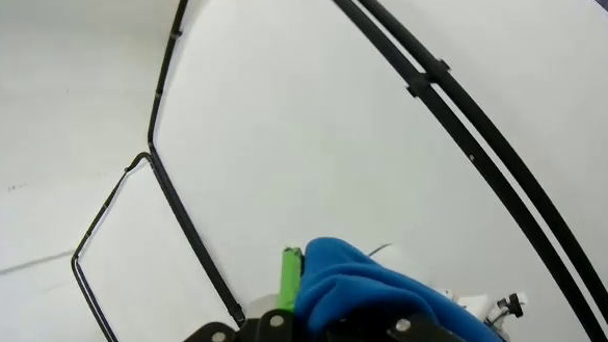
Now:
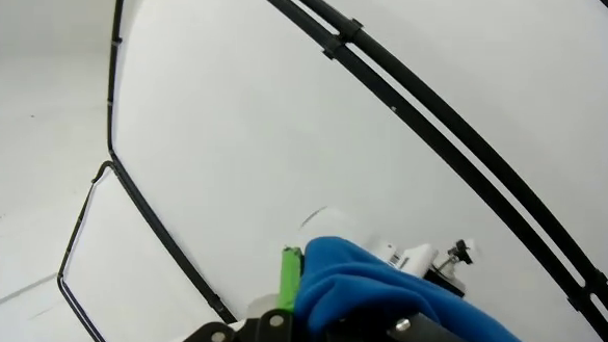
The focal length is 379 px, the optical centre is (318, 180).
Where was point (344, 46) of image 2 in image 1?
[429, 86]
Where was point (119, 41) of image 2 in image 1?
[178, 34]
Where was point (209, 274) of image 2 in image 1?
[234, 283]
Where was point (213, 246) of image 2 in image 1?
[244, 257]
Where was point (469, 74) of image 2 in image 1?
[532, 127]
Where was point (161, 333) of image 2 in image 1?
[172, 332]
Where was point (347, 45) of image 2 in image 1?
[432, 85]
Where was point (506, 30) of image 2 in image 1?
[573, 89]
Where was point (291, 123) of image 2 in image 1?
[348, 148]
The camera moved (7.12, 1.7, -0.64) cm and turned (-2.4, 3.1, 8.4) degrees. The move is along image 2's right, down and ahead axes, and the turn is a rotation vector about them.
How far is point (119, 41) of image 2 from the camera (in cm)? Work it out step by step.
In image 1: (178, 34)
Lens distortion: too large to triangulate
Estimated depth ~ 102.5 cm
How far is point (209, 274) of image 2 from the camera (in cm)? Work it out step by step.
In image 1: (234, 283)
Lens distortion: too large to triangulate
Estimated depth ~ 117.7 cm
